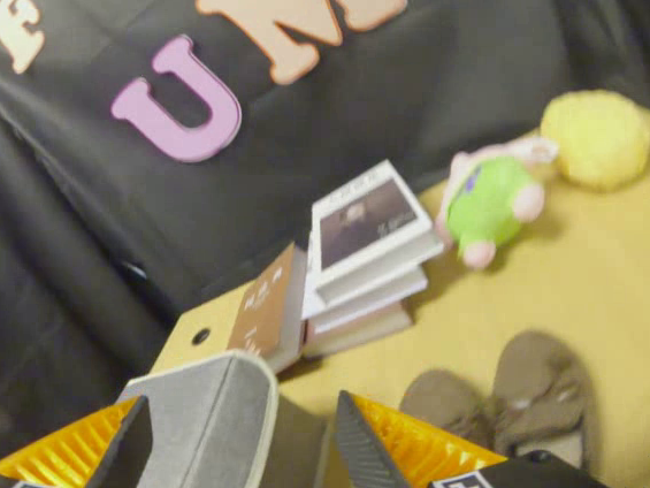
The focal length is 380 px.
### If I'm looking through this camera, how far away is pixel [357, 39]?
0.695 m

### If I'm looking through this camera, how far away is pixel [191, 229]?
1.005 m

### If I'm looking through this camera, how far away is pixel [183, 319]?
0.896 m

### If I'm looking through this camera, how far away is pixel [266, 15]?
0.675 m

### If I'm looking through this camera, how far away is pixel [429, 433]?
0.108 m

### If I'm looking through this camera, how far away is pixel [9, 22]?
0.639 m

